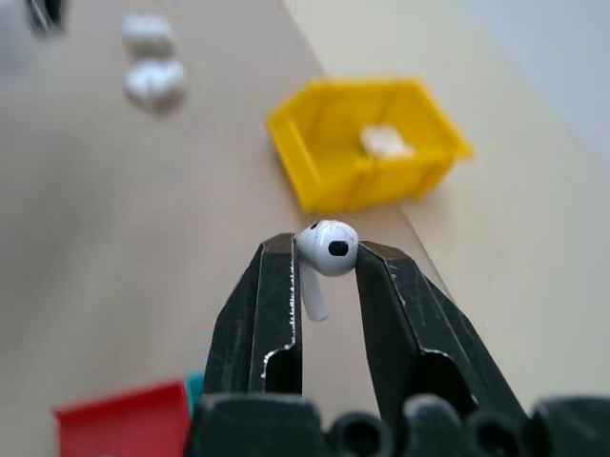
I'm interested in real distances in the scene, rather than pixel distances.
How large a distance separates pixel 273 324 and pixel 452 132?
1.215 ft

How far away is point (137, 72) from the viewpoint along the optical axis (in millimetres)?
391

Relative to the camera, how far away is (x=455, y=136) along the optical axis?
0.374 m

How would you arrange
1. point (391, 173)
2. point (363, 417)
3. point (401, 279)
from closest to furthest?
point (363, 417) < point (401, 279) < point (391, 173)

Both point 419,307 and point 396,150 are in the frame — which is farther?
point 396,150

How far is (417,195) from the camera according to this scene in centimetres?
40.9

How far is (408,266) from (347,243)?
0.024 m

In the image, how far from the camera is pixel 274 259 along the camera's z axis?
0.252 ft

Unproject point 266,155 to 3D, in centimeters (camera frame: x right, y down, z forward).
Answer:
(-3.4, -7.4, 38.7)

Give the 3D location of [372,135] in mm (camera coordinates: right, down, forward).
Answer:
(81, -103, 418)

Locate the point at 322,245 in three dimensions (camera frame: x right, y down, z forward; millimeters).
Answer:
(6, 4, 95)

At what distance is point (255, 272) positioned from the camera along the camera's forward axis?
7.3 cm

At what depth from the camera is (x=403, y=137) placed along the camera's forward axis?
42.3 centimetres

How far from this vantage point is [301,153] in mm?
339

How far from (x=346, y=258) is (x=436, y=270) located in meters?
0.297

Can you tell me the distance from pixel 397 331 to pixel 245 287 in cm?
2.8

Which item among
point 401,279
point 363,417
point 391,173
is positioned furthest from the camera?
point 391,173

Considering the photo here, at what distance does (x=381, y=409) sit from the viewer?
2.82 inches

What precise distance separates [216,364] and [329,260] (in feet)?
0.145

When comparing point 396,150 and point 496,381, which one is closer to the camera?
point 496,381

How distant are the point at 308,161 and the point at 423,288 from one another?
27.4 cm

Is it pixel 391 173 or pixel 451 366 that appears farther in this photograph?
pixel 391 173

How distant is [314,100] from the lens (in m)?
0.369
